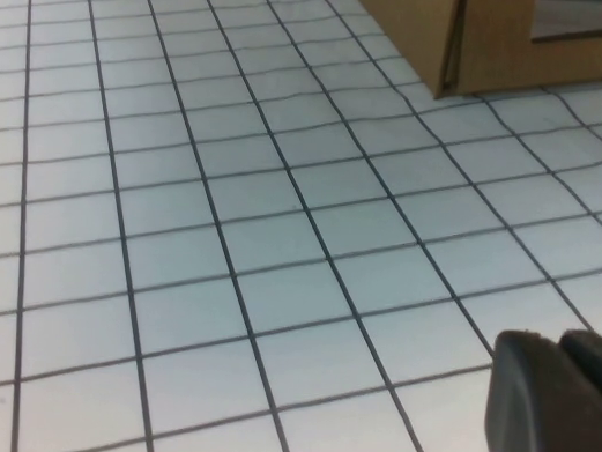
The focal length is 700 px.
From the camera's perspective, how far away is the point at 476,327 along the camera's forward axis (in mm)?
307

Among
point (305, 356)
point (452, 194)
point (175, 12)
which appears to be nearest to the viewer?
point (305, 356)

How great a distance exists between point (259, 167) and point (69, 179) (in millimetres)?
104

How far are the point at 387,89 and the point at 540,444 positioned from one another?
409 millimetres

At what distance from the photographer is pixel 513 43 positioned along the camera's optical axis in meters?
0.45

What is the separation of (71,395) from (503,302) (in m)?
0.19

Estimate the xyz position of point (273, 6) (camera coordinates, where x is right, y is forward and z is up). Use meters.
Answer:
(-0.023, 0.578, 0.180)

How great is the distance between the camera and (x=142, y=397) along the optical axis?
0.27 meters

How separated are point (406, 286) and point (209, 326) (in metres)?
0.09

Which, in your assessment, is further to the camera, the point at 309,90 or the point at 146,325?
the point at 309,90

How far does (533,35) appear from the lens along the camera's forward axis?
0.45 meters

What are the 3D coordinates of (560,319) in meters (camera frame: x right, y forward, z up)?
(0.114, 0.314, -0.041)

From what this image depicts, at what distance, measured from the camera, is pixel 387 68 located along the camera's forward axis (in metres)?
0.50

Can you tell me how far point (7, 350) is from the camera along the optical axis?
0.929ft

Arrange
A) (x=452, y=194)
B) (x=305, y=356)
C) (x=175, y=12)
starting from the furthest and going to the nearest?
(x=175, y=12)
(x=452, y=194)
(x=305, y=356)

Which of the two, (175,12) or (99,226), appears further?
(175,12)

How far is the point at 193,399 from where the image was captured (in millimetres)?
269

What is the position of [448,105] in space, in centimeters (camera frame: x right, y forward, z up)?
(9.6, 46.0, 7.8)

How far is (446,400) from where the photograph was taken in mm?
276

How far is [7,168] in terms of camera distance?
38.4 centimetres

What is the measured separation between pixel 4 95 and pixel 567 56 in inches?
14.26

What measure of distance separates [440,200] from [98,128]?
0.21 meters
